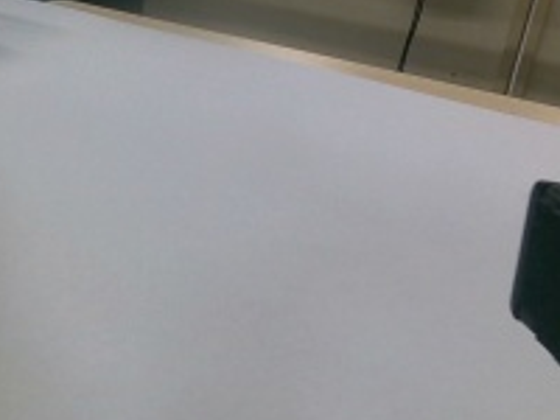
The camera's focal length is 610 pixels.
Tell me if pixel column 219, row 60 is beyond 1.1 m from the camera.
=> no
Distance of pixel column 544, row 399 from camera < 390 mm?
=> yes
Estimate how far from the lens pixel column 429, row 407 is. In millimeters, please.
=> 209 mm
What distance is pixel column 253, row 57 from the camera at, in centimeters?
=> 50.6 cm
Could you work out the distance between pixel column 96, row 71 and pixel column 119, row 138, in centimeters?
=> 12.5 cm
